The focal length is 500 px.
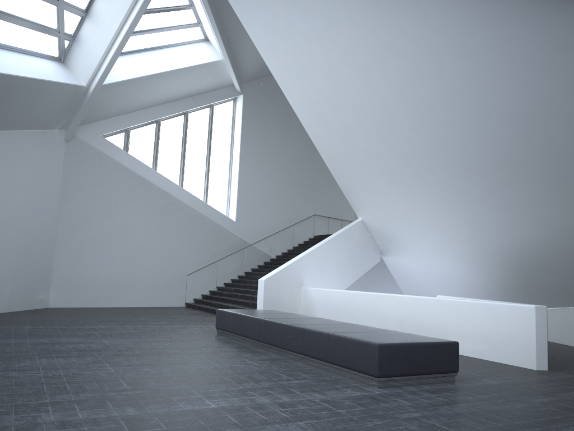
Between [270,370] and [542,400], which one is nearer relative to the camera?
[542,400]

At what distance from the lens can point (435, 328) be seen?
34.7ft

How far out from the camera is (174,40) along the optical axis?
18.5 meters

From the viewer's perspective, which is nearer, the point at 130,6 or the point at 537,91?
the point at 537,91

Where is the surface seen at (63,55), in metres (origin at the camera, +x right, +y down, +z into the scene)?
(-6.80, -4.87, 15.14)

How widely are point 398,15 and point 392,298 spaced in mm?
6291

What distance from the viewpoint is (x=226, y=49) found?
732 inches

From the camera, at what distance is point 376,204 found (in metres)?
16.8

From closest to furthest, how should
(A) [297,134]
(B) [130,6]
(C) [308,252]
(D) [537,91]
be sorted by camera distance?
1. (D) [537,91]
2. (B) [130,6]
3. (C) [308,252]
4. (A) [297,134]

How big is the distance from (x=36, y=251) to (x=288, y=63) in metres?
9.63

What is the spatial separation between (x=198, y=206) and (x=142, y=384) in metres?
15.0

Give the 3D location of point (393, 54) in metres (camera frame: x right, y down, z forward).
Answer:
(2.20, -3.33, 10.30)

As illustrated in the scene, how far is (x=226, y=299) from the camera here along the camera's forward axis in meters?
18.2

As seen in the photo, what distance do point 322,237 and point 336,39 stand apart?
13866 mm

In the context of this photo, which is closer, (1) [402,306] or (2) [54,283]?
(1) [402,306]

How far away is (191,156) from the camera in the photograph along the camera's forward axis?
840 inches

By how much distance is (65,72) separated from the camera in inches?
590

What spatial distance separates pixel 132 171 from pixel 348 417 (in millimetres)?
15564

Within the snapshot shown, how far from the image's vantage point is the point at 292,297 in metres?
15.2

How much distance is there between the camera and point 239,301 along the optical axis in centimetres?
1714

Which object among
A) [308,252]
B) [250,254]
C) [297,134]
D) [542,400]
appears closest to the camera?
[542,400]

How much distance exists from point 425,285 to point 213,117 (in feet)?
38.1

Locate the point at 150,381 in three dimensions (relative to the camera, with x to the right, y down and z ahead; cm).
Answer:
(-169, 206, 616)
